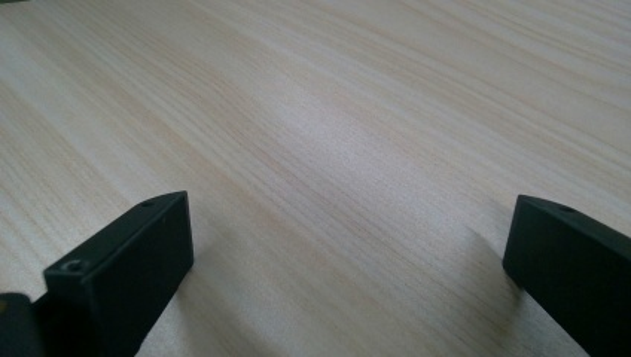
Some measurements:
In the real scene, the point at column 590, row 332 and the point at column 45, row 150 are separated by 16.9 cm, point to point.
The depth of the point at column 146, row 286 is 6.5 cm.
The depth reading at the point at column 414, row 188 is 11.2 cm.
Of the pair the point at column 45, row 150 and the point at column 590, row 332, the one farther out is the point at column 45, row 150.
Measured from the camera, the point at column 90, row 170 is 11.4 cm away.
